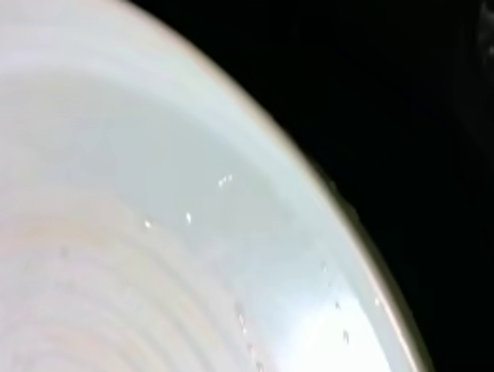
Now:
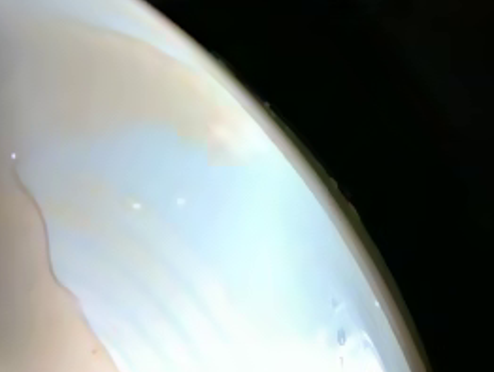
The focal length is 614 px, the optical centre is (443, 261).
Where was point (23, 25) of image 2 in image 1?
out of view
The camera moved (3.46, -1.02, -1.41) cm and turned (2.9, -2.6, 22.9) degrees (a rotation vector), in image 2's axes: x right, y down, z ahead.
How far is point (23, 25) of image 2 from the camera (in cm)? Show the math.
In image 1: out of view, so can't triangulate
Depth by eye ≈ 10.4 cm
